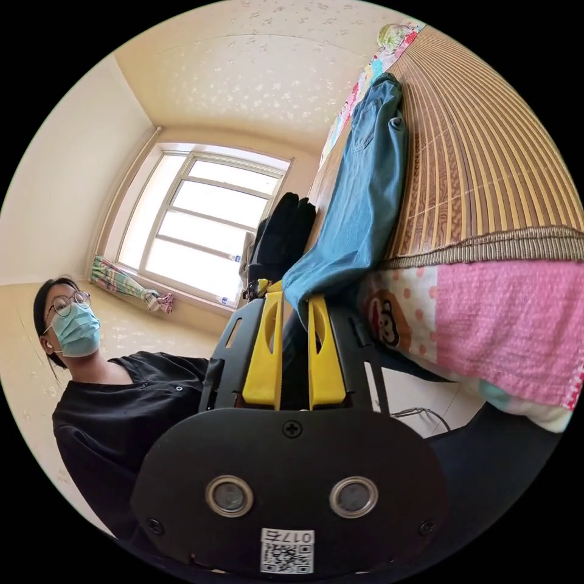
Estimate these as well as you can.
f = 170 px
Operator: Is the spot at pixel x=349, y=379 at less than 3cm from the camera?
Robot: no
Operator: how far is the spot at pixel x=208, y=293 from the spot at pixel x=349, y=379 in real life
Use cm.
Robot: 206.1cm
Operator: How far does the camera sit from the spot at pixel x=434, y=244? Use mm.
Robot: 96mm
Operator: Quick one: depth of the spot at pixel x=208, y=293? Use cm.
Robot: 186.9cm
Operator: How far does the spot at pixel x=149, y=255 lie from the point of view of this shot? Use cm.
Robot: 177.5cm
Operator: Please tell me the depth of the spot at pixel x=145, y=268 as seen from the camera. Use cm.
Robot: 175.6cm
